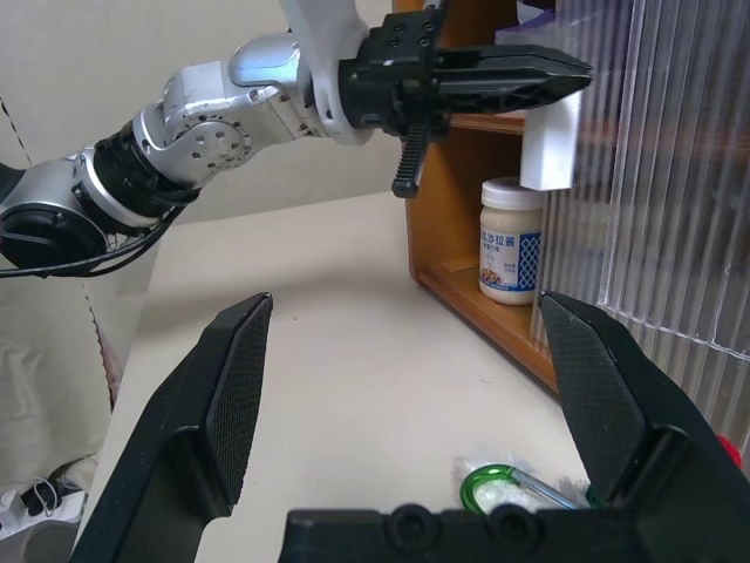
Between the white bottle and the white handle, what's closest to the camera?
The white handle

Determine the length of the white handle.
41 millimetres

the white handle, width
26 millimetres

